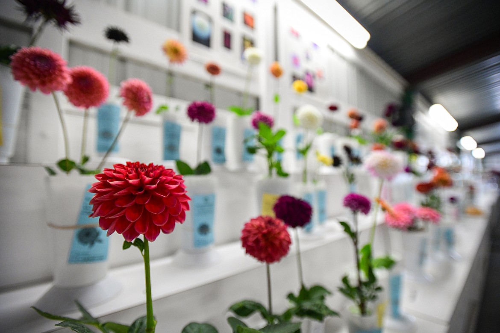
How long is the white vase at pixel x=75, y=247 please?

199 mm

How far do you reckon the white vase at pixel x=75, y=247 is from the green stem at pixel x=148, y=290?

187 mm

How wide must the gripper open to fit around the dark purple flower at pixel x=293, y=211?

67 mm

